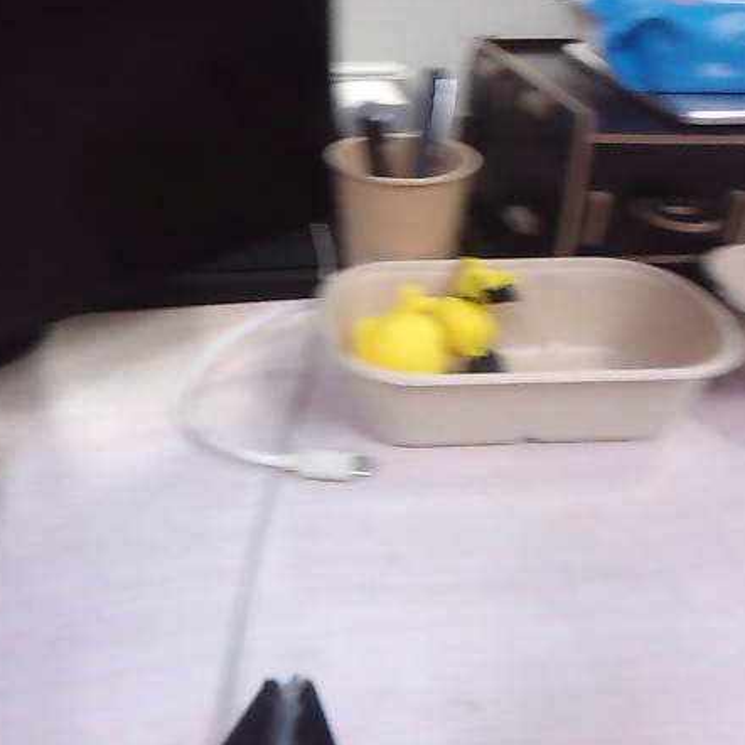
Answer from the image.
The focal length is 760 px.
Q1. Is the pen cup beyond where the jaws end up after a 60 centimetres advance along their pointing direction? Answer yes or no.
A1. No.

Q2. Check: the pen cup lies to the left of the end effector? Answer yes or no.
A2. No.

